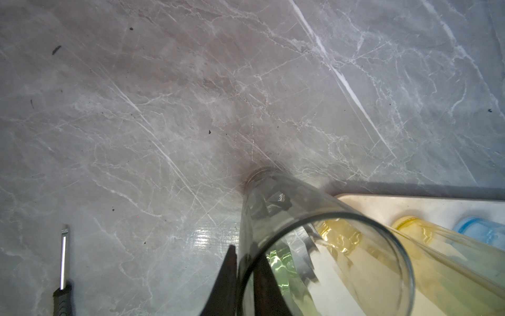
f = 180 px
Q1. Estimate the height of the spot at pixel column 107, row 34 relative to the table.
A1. ~0 mm

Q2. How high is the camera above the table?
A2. ~207 mm

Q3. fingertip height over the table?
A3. ~121 mm

